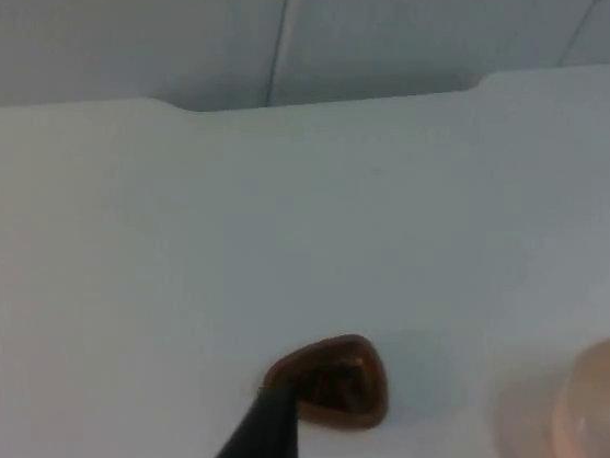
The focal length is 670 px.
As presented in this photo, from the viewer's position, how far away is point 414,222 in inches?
25.71

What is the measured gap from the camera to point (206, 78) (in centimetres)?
69.3

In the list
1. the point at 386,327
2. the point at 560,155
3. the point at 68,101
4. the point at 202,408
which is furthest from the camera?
the point at 560,155

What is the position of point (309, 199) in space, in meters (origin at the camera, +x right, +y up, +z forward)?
(0.004, 0.028, 0.646)

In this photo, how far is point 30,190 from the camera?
588 mm

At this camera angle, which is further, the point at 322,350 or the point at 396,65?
the point at 396,65

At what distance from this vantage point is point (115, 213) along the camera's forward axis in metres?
0.589

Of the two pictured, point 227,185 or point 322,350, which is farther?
point 227,185

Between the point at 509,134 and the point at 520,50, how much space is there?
0.120 m

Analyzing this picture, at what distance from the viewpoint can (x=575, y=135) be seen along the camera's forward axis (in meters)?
0.803

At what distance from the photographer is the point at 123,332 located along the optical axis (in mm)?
513

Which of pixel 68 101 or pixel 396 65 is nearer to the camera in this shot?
pixel 68 101

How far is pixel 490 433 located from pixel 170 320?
0.263 m

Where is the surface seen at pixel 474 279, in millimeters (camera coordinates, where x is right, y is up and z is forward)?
(157, -47, 618)

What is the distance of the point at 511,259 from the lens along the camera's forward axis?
646 mm

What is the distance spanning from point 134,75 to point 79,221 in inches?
6.67

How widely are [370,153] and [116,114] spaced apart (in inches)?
10.23

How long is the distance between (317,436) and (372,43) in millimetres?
434

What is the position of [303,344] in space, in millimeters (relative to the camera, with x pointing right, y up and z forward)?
(-1, -93, 536)

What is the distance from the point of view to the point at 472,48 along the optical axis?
0.793 metres

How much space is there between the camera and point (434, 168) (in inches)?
28.05

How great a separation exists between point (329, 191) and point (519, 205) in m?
0.205

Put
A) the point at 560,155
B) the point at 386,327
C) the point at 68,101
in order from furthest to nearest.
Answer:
the point at 560,155
the point at 68,101
the point at 386,327
